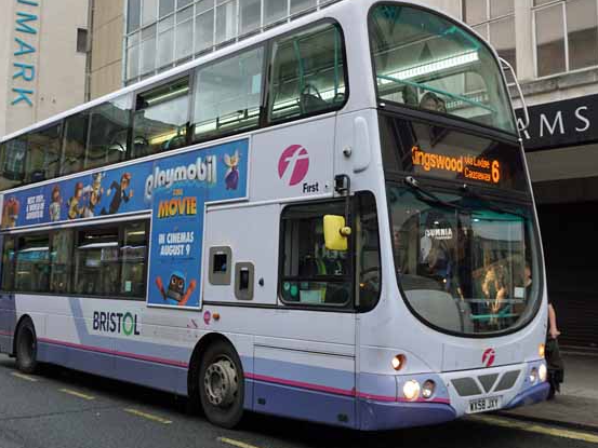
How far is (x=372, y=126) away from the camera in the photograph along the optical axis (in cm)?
606

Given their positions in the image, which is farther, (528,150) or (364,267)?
(528,150)

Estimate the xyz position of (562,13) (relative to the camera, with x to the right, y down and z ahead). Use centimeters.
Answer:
(499, -399, 1271)

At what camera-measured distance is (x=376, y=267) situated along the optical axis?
5.86 metres

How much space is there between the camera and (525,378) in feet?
21.5

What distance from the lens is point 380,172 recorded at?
594 cm

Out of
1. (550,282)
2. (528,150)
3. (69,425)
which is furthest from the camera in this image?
(550,282)

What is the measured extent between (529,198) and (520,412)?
3.01 meters

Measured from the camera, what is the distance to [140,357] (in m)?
8.77

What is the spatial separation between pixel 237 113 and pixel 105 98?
3.51 meters

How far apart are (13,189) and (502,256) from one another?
30.6ft

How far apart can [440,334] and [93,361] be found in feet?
18.9

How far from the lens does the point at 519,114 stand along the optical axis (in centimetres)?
1059

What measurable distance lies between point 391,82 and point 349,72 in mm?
409

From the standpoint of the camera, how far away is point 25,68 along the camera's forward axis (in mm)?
37874

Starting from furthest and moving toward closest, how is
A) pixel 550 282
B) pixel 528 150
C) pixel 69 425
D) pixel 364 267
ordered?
pixel 550 282 > pixel 528 150 > pixel 69 425 > pixel 364 267

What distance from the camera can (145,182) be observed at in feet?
29.3

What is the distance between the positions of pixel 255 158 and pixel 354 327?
7.52 ft

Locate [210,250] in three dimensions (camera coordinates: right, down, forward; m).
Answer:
(-1.01, 0.31, 7.75)

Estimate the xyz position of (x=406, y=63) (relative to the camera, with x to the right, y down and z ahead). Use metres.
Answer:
(1.04, -1.56, 6.54)

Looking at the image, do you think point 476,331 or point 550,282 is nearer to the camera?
point 476,331

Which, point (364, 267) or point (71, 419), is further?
point (71, 419)

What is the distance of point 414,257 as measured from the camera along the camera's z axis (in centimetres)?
599
